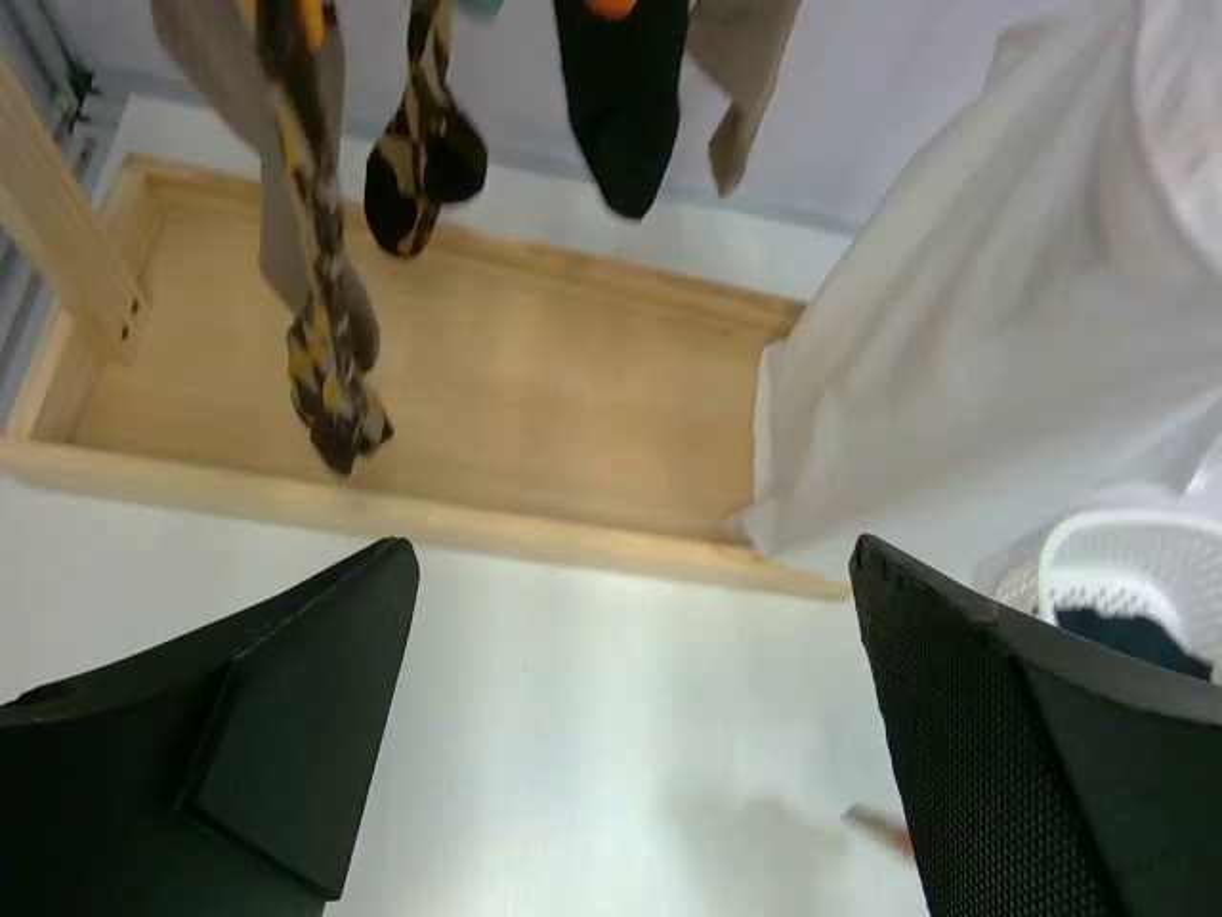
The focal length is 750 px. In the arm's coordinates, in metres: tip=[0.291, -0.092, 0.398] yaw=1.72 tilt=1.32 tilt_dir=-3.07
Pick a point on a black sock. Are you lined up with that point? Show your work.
Black sock: at (617, 62)
Where the gripper would land, going straight down: (475, 727)
Gap right in the image ≈ 0.017 m
Gap up in the image ≈ 0.256 m
Image right, in the arm's axes = (cos(yaw), sin(yaw)) = (cos(1.72), sin(1.72)) = (-0.149, 0.989)
Image up, in the arm's axes = (-sin(yaw), cos(yaw)) = (-0.989, -0.149)
Move = gap right * image right + gap up * image up = 0.017 * (-0.149, 0.989) + 0.256 * (-0.989, -0.149) = (-0.256, -0.021) m
Target = tip + move = (0.291, -0.092) + (-0.256, -0.021) = (0.035, -0.113) m
Length of the move = sqrt((-0.256)^2 + (-0.021)^2) = 0.257 m
Lined up (within 0.02 m)? 0.257 >= 0.02, so no
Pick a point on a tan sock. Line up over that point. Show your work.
Tan sock: at (736, 37)
Where the gripper would land, going straight down: (475, 727)
Gap right in the image ≈ 0.077 m
Gap up in the image ≈ 0.295 m
Image right, in the arm's axes = (cos(yaw), sin(yaw)) = (cos(1.72), sin(1.72)) = (-0.149, 0.989)
Image up, in the arm's axes = (-sin(yaw), cos(yaw)) = (-0.989, -0.149)
Move = gap right * image right + gap up * image up = 0.077 * (-0.149, 0.989) + 0.295 * (-0.989, -0.149) = (-0.303, 0.032) m
Target = tip + move = (0.291, -0.092) + (-0.303, 0.032) = (-0.012, -0.060) m
Length of the move = sqrt((-0.303)^2 + 0.032^2) = 0.305 m
Lined up before moving (within 0.02 m)? 0.305 >= 0.02, so no
